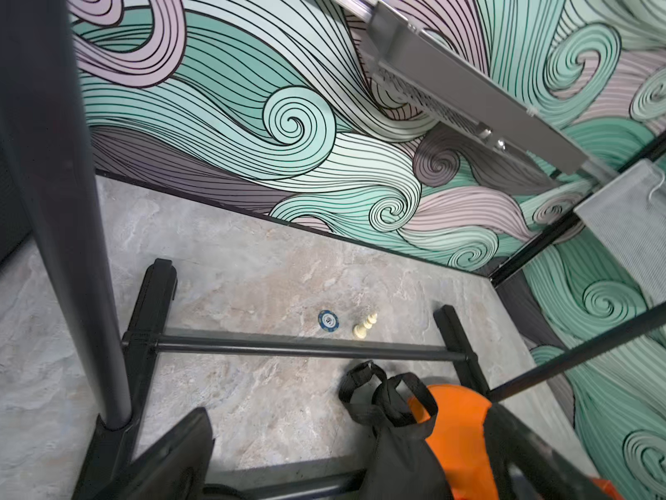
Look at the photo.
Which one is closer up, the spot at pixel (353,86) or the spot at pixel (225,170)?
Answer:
the spot at pixel (353,86)
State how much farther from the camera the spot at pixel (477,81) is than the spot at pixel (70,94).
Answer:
249 mm
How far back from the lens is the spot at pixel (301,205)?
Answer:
642 mm
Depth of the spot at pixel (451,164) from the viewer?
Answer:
615 mm
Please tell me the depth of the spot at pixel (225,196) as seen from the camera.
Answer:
601 mm
